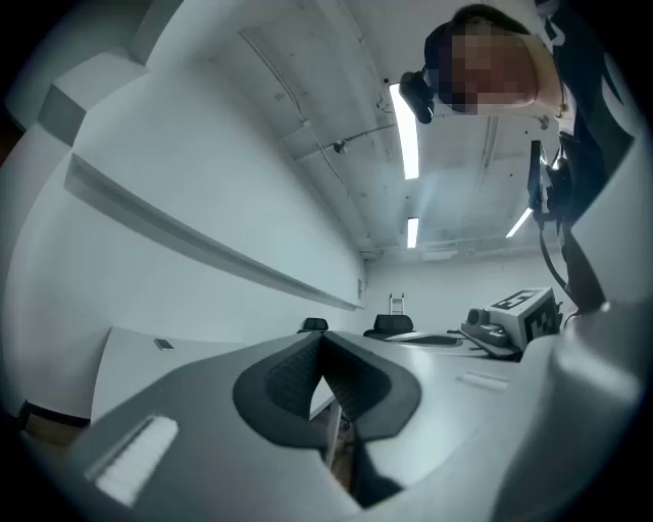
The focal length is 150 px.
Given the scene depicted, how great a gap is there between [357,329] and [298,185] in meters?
3.879

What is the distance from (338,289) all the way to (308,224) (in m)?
1.336

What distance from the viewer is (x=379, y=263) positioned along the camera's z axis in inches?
199.57

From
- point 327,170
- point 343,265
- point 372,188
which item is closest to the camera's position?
point 327,170

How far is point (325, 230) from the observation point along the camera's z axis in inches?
106.14

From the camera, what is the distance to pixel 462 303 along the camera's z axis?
11.361ft

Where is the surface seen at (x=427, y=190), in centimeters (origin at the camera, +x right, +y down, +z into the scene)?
(206.0, -138.8, 259.8)

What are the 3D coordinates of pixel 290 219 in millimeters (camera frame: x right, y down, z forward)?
(-406, -479, 1803)

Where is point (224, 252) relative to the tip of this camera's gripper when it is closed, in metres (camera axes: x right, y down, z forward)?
(-0.837, -0.112, 1.053)

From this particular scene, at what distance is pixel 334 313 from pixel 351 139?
2.876 metres

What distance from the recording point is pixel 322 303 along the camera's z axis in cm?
258.3

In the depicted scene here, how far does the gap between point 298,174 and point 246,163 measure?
96.4 cm

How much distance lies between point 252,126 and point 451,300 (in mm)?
5713

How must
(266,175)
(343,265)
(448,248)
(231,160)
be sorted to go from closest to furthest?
(231,160) < (266,175) < (343,265) < (448,248)

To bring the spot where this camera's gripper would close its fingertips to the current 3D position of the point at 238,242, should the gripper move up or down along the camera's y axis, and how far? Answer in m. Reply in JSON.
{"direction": "up", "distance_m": 0.191}

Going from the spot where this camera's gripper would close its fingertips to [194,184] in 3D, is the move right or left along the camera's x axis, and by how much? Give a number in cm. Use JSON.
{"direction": "left", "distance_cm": 90.2}

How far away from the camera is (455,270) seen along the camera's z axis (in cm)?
390.5

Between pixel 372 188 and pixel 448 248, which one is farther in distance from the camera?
pixel 448 248

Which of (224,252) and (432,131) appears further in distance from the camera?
(432,131)

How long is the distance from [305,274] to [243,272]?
2.676ft

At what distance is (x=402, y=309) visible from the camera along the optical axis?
4.136 meters

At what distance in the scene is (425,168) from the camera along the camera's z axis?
7.180 ft

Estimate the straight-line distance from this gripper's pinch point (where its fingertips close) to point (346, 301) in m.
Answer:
3.231

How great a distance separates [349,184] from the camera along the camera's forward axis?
2696 mm

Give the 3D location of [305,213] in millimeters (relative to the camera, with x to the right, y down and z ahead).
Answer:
(-263, -655, 2139)

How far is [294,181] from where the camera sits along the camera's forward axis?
1963 millimetres
